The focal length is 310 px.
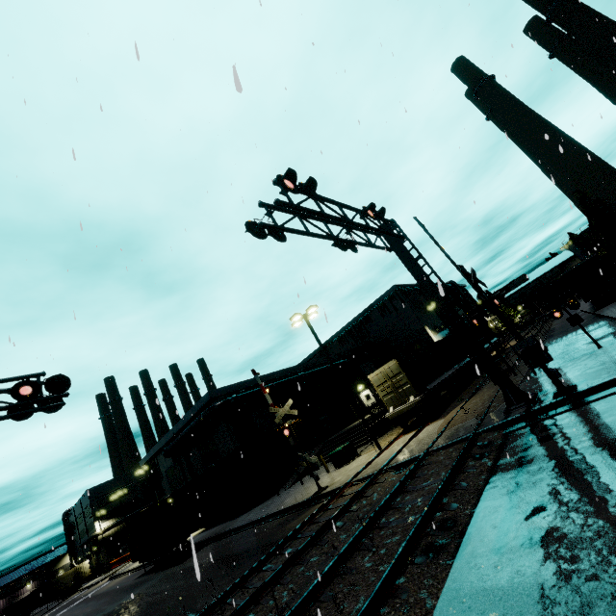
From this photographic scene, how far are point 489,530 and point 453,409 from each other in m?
13.5

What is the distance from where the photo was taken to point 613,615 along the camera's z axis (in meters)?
3.15

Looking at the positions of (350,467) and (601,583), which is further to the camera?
(350,467)

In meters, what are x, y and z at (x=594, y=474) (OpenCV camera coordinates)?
(5.12, 2.97, 5.50)

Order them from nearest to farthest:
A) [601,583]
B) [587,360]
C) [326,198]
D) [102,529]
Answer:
[601,583], [326,198], [587,360], [102,529]

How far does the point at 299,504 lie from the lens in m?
16.7

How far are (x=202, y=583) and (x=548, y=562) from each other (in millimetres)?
14422

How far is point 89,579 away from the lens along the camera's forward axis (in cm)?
6462

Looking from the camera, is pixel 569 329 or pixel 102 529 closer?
pixel 569 329

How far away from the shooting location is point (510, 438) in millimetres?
9391

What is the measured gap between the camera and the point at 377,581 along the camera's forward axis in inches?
230

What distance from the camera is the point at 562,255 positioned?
74.3 m

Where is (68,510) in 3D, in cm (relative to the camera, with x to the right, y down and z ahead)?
(-5776, 4892, 7438)

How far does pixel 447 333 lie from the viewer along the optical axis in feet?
170

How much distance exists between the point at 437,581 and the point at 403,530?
7.70 ft

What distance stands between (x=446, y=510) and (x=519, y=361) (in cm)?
1782

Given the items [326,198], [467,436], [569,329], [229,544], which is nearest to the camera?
[326,198]

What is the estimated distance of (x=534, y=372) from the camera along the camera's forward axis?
1018cm

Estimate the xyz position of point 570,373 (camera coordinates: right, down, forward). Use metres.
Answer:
(9.69, 2.43, 11.38)

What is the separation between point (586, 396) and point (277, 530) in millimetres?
13769

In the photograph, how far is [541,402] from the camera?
32.9ft

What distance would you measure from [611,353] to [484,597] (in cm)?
1090
